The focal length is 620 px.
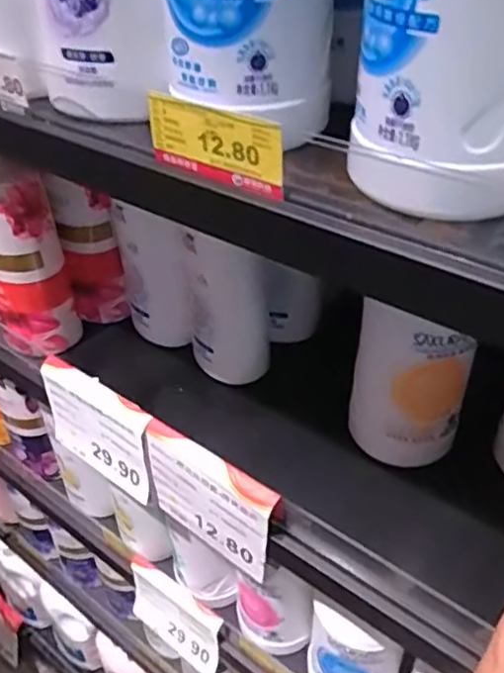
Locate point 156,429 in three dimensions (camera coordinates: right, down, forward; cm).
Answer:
(-8.3, 8.1, 54.2)

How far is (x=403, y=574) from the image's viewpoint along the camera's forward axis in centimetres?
45.9

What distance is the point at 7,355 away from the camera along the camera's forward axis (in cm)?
71.3

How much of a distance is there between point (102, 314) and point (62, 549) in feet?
1.927

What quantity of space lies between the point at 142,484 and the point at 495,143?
0.454 m

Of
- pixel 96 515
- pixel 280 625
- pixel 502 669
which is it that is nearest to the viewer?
pixel 502 669

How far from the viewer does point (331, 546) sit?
48.6 cm

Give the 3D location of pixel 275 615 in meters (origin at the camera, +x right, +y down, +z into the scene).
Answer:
(0.025, 0.297, 0.667)

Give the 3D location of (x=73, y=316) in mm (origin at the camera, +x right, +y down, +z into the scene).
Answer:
(-194, -22, 676)

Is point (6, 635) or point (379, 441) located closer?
point (379, 441)

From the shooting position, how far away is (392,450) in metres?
0.539

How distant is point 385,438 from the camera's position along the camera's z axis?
1.748 feet

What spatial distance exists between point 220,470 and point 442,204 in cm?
30.1

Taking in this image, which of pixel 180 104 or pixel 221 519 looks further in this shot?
pixel 221 519

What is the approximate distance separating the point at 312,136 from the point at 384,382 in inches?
8.67

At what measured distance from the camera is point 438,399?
0.504 metres

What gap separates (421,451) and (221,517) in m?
0.181

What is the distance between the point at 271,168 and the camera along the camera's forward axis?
309mm

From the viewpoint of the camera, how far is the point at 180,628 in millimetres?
790

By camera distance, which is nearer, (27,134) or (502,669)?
(502,669)

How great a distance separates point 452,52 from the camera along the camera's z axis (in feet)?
0.807

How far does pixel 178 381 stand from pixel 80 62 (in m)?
0.345

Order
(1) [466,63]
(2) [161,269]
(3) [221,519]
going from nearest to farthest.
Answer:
(1) [466,63] < (3) [221,519] < (2) [161,269]
